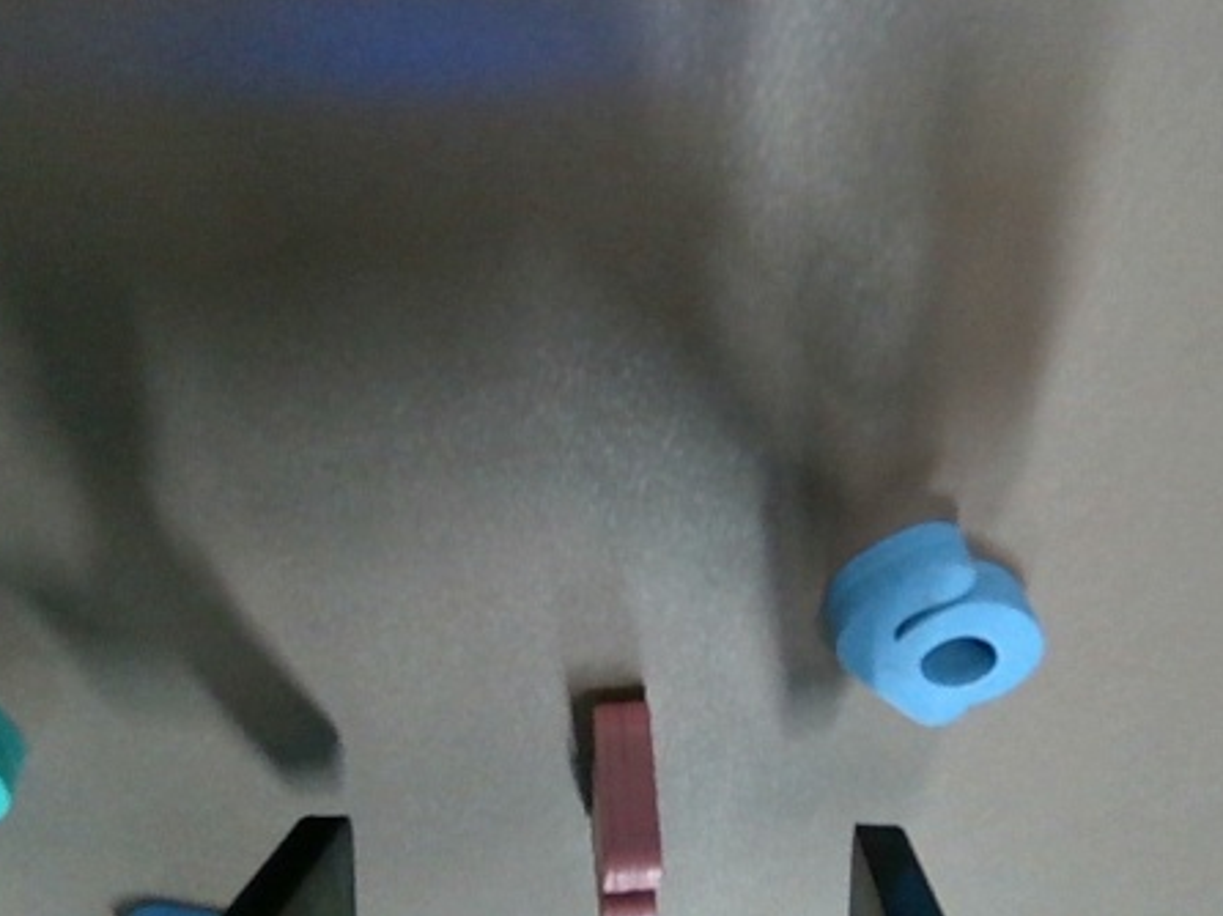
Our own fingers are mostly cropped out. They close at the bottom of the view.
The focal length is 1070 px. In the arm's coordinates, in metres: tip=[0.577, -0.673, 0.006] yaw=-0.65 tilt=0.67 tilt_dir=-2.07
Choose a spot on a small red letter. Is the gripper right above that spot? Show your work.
Small red letter: at (623, 810)
Going straight down, the gripper lands at: (595, 812)
Offset right in the picture ≈ 0.003 m
Offset up in the picture ≈ 0.025 m
Picture right, in the arm's axes = (cos(yaw), sin(yaw)) = (cos(-0.65), sin(-0.65)) = (0.796, -0.605)
Picture up, in the arm's axes = (-sin(yaw), cos(yaw)) = (0.605, 0.796)
Move = offset right · picture right + offset up · picture up = 0.003 · (0.796, -0.605) + 0.025 · (0.605, 0.796) = (0.018, 0.018) m
Goal = tip + move = (0.577, -0.673) + (0.018, 0.018) = (0.595, -0.655) m
Length of the move = √(0.018² + 0.018²) = 0.025 m
Lined up (within 0.02 m)? 0.025 ≥ 0.02, so no
